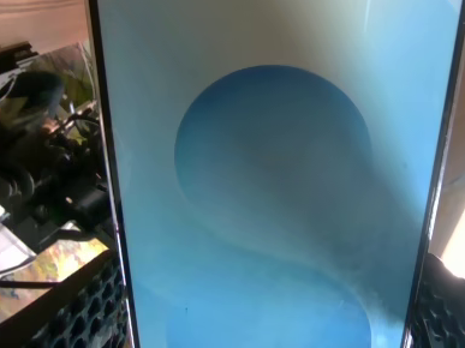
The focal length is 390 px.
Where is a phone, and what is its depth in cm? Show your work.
Position in the image: (279, 23)
Edges: (103, 132), (447, 132)
Span in the image = 447 - 103 = 344 px
Real span ≈ 6.9 cm
Depth = focal length · real span / span in the image = 390 · 6.9 / 344 = 7.8 cm
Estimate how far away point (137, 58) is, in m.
0.07
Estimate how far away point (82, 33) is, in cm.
68.8
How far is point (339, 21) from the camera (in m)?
0.07
